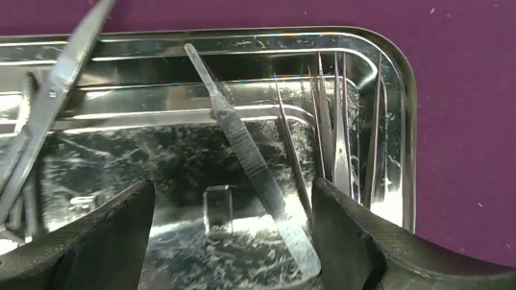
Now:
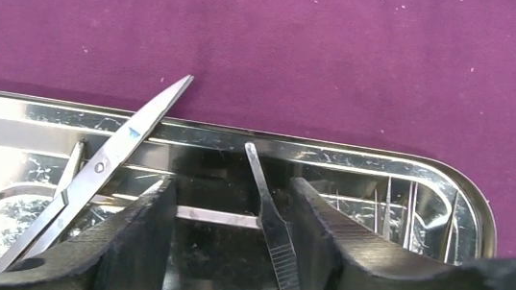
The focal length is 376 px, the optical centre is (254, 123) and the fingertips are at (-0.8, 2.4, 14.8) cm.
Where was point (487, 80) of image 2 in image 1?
out of view
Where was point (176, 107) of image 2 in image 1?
[110, 24]
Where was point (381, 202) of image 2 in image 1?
[316, 75]
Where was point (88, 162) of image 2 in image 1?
[39, 93]
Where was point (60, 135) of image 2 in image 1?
[4, 72]
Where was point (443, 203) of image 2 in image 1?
[369, 65]
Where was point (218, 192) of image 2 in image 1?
[170, 95]
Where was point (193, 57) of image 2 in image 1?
out of view
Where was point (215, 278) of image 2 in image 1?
[184, 171]
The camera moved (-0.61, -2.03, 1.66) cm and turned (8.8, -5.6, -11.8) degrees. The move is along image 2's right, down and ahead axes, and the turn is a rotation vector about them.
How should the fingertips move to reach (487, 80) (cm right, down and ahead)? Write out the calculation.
Match in image 1: out of view, so can't triangulate
Depth by eye ≈ 15.7 cm
Right of the camera ≈ 9.9 cm
Down from the camera ≈ -1.8 cm
From the fingertips = (right, down, depth) - fingertips = (9.9, -1.8, 15.7) - (-0.8, 2.4, 14.8) = (10.7, -4.2, 0.9) cm
Would the fingertips close on that exact spot? no
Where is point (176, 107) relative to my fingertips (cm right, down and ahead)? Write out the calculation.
Match in image 1: (110, 24)
Lens distortion: small
With the camera's turn undone = (110, 24) rotated by (-8.8, 5.6, 11.8) degrees = (170, 64)
Parallax in y = 64 - 107 = -43 px
Pixels from centre = 64 - 123 = -59 px
Depth = (focal length * move down - pixels from centre * move ahead) / parallax = (376 * (-2.03) - (-59) * 1.66) / (-43) = (-763.28 - (-97.94)) / (-43) = -665.34 / (-43) = 15.5 cm
Right of the camera = (x - centre x) * depth / focal length = (176 - 254) * 15.5 / 376 = -3.2 cm
Down from the camera = (y - centre y) * depth / focal length = (107 - 123) * 15.5 / 376 = -0.7 cm
From the fingertips = (right, down, depth) - fingertips = (-3.2, -0.7, 15.5) - (-0.8, 2.4, 14.8) = (-2.4, -3.1, 0.7) cm
Would the fingertips close on that exact spot? no
